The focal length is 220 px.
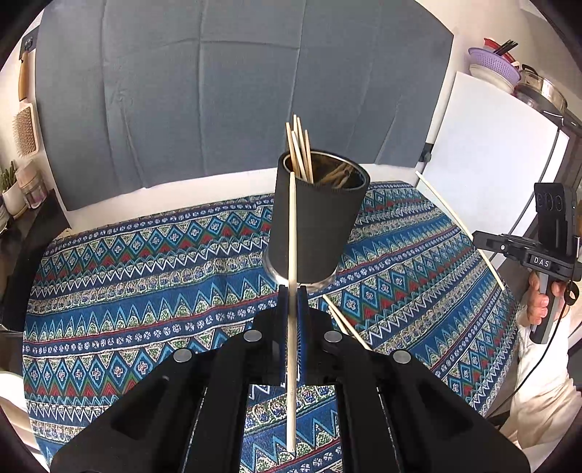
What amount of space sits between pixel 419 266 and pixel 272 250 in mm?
292

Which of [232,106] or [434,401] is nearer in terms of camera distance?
[434,401]

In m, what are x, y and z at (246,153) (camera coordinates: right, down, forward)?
(-0.102, -0.195, 0.489)

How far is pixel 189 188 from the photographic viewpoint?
485 mm

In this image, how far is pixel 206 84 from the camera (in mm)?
339

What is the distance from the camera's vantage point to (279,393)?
20.4 cm

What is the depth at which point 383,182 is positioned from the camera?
589 mm

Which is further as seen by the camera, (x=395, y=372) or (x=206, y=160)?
(x=206, y=160)

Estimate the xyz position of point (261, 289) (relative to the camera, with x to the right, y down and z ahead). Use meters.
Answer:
(-0.040, 0.073, 0.303)

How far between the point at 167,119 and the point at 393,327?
543 millimetres

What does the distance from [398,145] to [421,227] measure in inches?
13.91

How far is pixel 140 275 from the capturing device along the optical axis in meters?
0.280

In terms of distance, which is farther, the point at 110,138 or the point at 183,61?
the point at 110,138

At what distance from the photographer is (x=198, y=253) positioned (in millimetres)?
330

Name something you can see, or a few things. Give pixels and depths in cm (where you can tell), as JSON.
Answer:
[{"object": "loose chopstick", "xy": [346, 322], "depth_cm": 27.8}, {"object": "white board", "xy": [480, 164]}, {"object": "black cylindrical holder", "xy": [317, 226], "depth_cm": 24.0}, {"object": "patterned cloth", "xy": [146, 291], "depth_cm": 26.4}, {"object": "grey backdrop board", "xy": [218, 91], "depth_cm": 36.0}]

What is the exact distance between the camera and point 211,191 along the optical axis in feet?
1.689

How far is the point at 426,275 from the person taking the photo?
369 millimetres

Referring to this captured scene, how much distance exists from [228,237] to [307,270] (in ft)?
0.486
